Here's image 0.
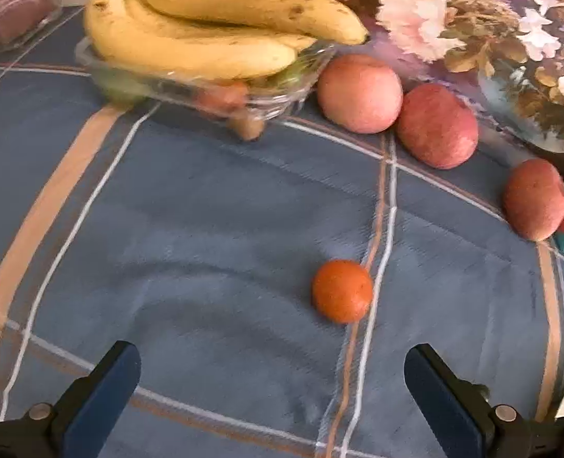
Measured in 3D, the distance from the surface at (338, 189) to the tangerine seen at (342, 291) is 9 cm.
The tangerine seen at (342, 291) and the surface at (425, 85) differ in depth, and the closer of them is the tangerine seen at (342, 291).
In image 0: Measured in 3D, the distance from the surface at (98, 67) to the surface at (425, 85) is 27 cm.
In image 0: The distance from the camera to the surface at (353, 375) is 17 cm.
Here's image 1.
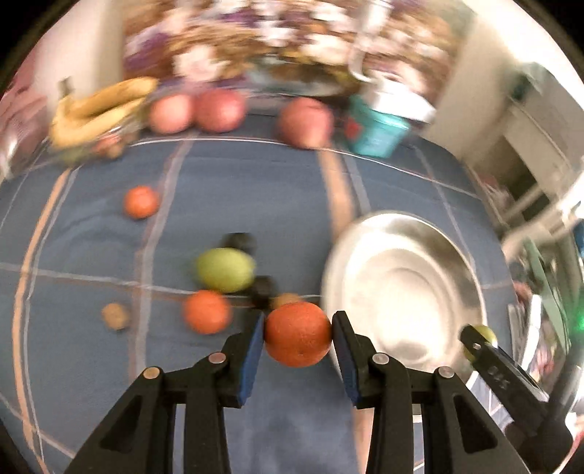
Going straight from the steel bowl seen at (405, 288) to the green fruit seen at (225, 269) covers 20 cm.
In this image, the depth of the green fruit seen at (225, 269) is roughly 18 cm.
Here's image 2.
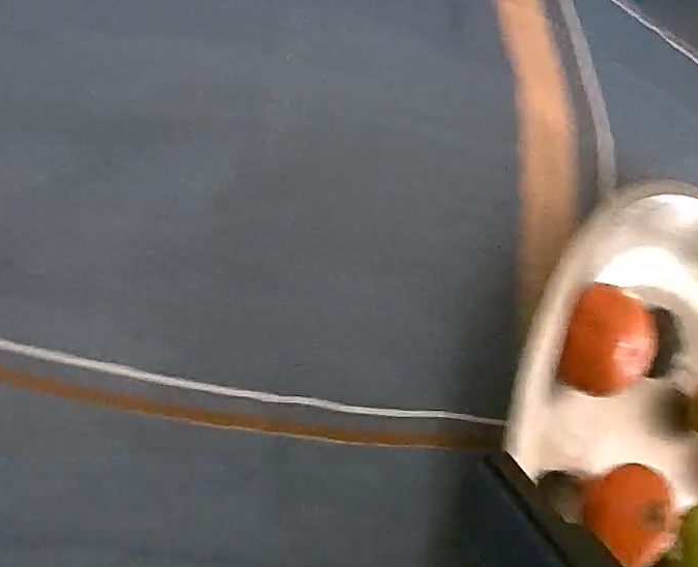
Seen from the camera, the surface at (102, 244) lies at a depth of 16 cm.
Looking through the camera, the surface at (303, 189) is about 19 cm away.
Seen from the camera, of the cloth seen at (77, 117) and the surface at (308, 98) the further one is the surface at (308, 98).
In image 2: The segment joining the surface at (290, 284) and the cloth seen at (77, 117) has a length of 8 cm.
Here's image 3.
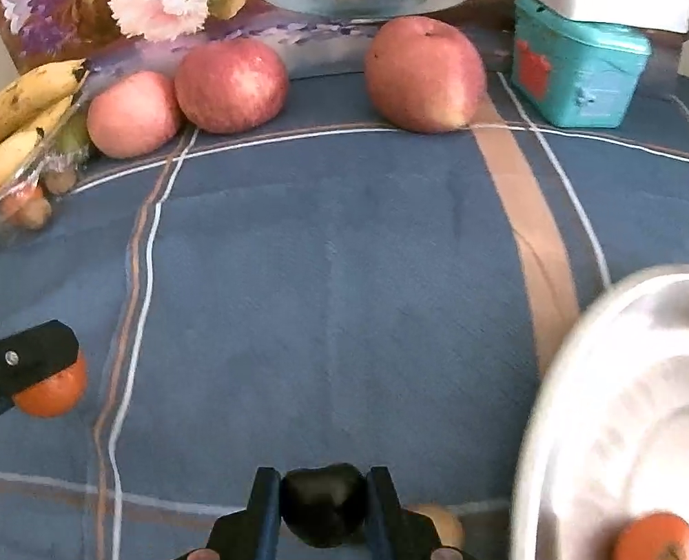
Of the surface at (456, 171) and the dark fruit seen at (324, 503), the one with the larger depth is the surface at (456, 171).
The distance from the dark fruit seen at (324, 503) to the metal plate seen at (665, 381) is 17 cm.
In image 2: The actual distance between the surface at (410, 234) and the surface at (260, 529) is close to 10 cm.
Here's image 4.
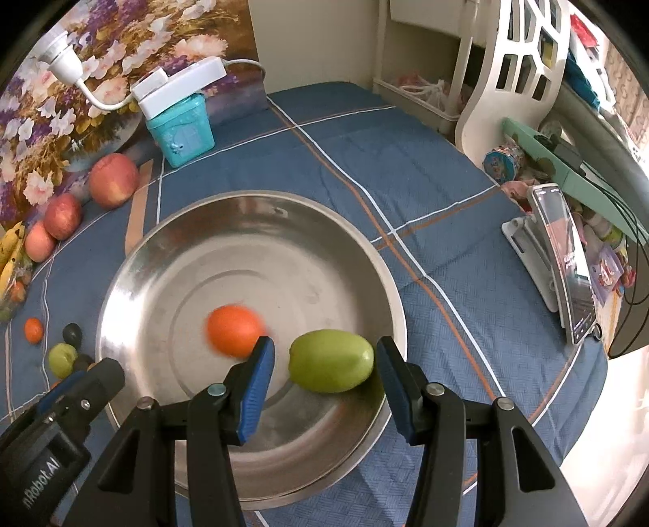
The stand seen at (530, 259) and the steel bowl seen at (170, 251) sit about 36 cm from each other.
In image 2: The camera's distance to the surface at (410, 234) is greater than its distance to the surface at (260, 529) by 4 cm.
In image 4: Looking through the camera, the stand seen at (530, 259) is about 20 cm away.
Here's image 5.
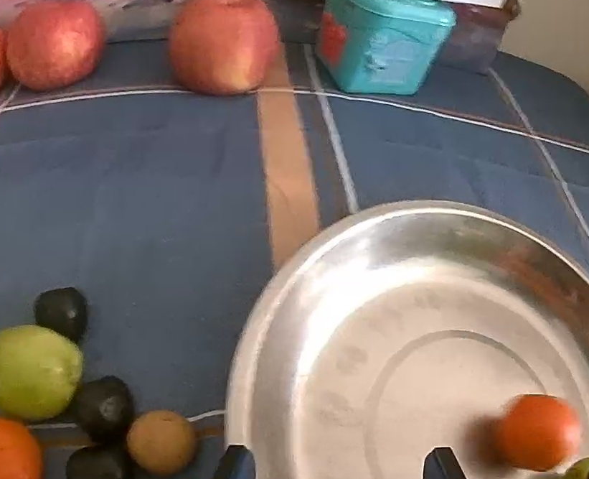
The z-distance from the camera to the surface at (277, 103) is 30 cm.
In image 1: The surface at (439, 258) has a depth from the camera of 26 cm.
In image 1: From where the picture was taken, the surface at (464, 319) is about 23 cm away.
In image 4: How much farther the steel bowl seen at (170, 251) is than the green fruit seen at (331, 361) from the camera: 6 cm.
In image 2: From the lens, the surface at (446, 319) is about 20 cm away.
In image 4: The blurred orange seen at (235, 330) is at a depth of 15 cm.
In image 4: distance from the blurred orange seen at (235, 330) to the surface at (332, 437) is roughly 9 cm
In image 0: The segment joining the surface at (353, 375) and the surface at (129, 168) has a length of 20 cm.
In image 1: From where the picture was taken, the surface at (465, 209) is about 36 cm away.
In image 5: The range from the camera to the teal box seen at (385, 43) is 30 cm.
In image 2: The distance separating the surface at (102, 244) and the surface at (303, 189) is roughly 6 cm.
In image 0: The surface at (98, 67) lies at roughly 18 cm from the camera.
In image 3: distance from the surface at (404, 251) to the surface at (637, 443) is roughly 14 cm
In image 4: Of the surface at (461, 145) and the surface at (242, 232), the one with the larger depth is the surface at (461, 145).
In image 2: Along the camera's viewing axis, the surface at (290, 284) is 18 cm out.
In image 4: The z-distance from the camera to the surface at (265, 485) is 11 cm.
